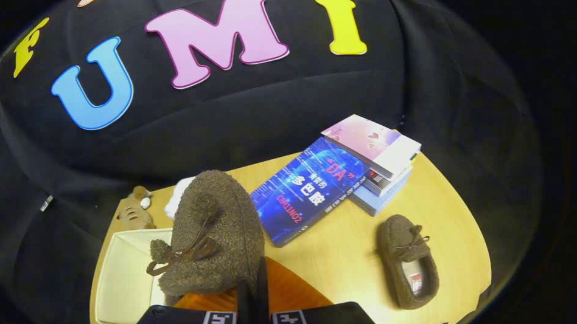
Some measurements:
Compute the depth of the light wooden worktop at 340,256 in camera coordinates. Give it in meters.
0.359
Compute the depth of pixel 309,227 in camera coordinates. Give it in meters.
0.406
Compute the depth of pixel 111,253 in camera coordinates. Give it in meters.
0.261
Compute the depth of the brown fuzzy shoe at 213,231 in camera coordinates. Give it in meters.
0.115
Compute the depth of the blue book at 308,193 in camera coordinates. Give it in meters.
0.429
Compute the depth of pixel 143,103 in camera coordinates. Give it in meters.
0.483
